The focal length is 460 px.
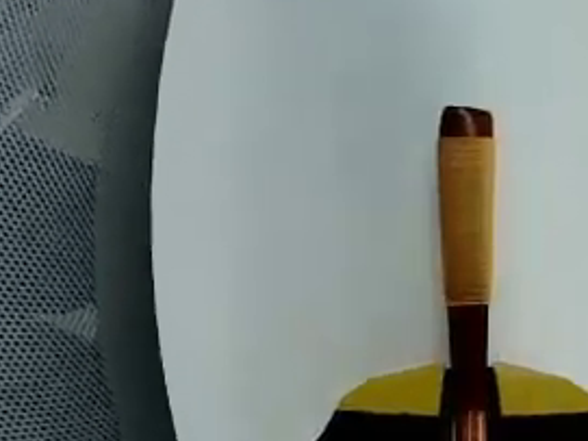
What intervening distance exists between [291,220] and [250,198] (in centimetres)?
1.8

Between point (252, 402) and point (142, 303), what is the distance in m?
0.122

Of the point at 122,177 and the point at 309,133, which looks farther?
the point at 122,177

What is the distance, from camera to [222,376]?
0.535 feet

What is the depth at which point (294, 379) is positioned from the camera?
6.11 inches

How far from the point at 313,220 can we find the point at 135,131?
156mm

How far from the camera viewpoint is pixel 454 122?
127mm

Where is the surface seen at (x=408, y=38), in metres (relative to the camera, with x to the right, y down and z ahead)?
(0.041, -0.068, 0.158)

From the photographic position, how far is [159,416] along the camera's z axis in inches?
9.78

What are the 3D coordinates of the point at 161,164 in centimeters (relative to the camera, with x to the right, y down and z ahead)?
(-5.5, -2.1, 18.1)

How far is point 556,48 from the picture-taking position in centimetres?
14.1

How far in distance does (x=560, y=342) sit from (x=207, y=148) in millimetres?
145

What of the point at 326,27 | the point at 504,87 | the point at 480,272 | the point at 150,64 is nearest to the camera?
the point at 480,272

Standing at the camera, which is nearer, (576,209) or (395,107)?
(576,209)

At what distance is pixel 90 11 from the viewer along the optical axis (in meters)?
0.232

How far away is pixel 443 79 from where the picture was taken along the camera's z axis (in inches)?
5.99

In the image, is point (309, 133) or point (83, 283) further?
point (83, 283)

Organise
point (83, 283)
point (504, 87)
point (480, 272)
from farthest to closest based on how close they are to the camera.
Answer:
point (83, 283) → point (504, 87) → point (480, 272)

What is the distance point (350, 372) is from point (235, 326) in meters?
0.044

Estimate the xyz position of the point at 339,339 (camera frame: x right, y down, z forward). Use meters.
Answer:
(0.014, 0.040, 0.152)

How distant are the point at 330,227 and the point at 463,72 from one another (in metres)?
0.073

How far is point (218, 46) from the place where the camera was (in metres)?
0.181

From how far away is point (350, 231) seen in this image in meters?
0.155
